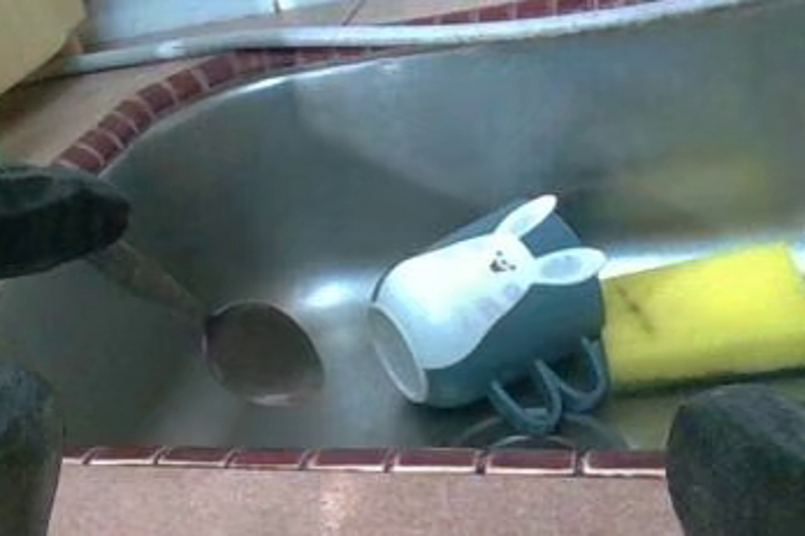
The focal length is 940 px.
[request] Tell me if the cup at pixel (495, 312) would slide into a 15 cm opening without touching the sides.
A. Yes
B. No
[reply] A
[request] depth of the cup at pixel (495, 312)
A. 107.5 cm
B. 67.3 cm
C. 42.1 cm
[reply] C
